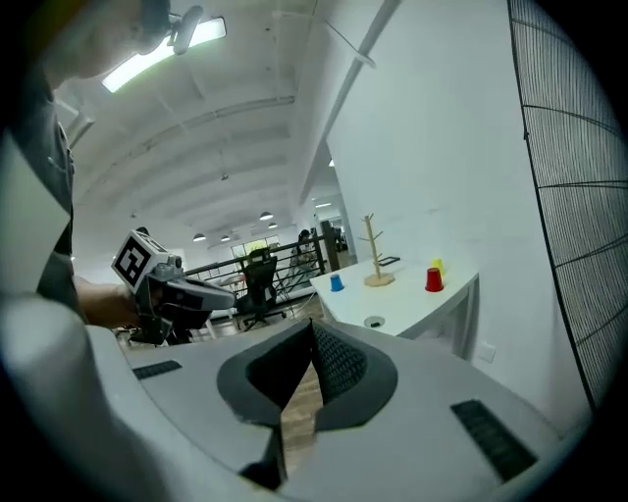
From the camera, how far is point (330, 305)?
619 millimetres, roughly.
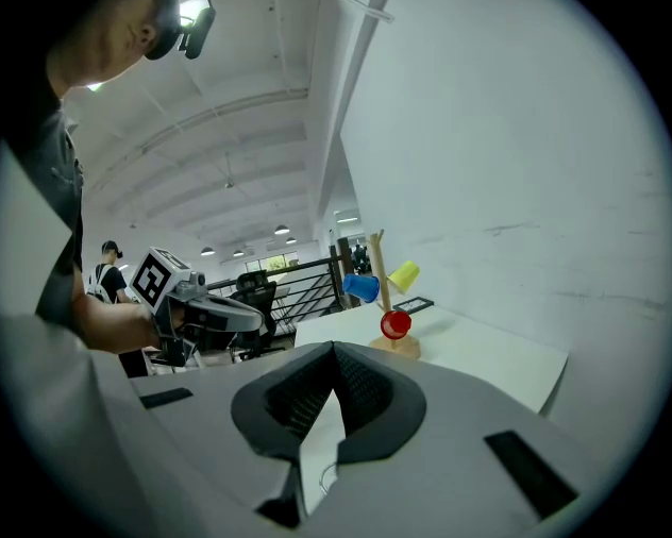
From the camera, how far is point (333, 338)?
587 millimetres, roughly.
